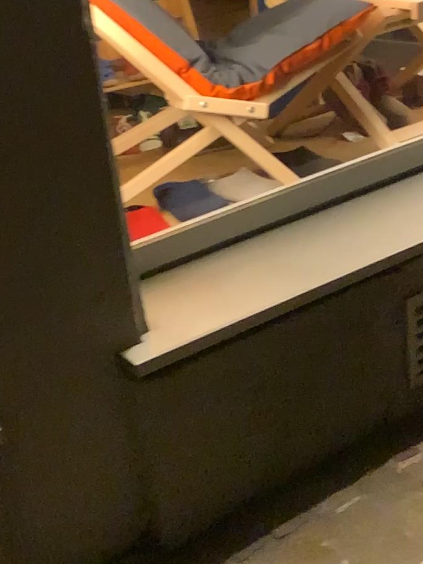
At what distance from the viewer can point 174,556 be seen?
6.31 ft

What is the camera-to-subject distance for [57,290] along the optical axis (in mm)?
1687

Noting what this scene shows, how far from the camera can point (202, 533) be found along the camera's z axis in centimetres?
197

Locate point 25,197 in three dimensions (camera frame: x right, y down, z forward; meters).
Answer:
(-0.30, -0.14, 1.59)

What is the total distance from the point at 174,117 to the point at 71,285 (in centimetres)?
75

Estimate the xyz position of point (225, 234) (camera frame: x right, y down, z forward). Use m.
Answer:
(0.03, -0.10, 2.11)

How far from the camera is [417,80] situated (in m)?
3.24

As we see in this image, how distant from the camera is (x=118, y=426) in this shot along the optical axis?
1851 millimetres

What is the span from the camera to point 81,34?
61.7 inches

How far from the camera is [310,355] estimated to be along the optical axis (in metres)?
2.02

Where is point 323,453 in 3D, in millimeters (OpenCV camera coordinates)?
(237, 363, 2124)

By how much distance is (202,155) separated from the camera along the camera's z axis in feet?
7.94

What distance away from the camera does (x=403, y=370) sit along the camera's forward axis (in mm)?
2213
